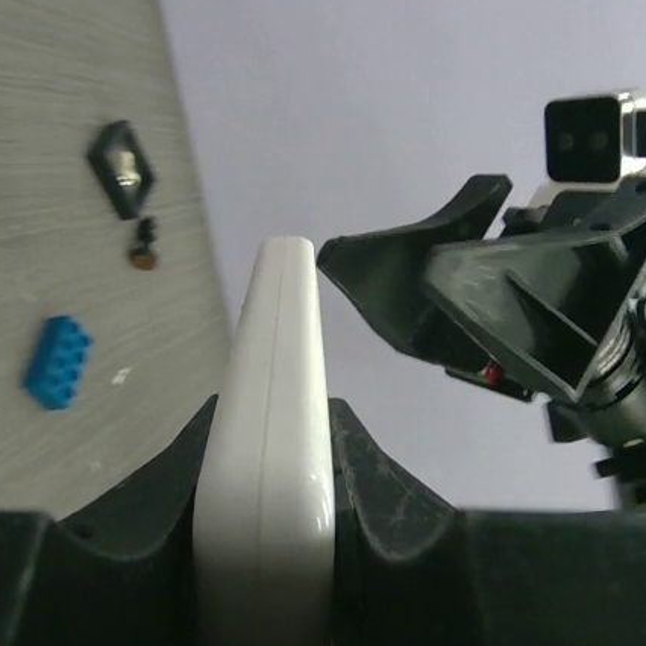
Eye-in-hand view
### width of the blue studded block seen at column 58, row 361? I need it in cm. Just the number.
3.4

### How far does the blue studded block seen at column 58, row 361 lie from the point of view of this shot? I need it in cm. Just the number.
47.2

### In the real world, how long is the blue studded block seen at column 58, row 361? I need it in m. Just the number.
0.070

